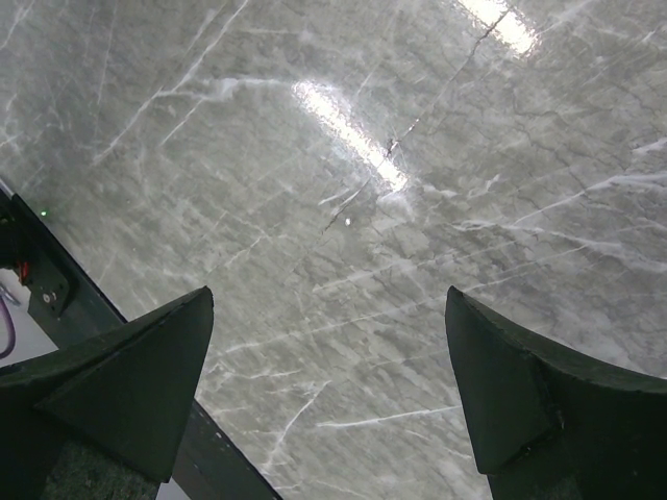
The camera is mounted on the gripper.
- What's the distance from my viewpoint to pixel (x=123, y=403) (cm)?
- 8.9 centimetres.
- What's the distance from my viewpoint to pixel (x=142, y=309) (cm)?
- 38.8 centimetres.
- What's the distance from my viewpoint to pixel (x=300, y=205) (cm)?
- 27.4 centimetres.
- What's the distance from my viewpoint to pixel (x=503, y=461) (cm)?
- 9.5 centimetres.
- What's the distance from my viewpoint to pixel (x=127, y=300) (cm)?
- 39.5 centimetres.
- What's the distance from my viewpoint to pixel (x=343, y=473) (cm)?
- 33.3 centimetres.
